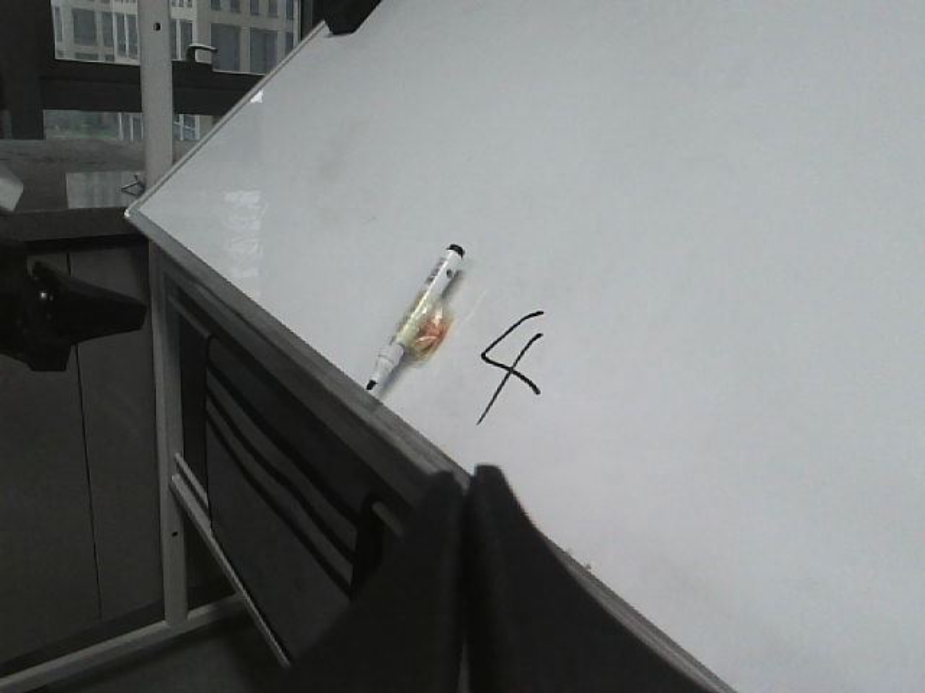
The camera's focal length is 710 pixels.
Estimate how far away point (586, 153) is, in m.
0.56
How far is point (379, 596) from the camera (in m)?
0.08
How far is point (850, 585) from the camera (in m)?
0.31
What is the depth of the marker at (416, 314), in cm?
54.3
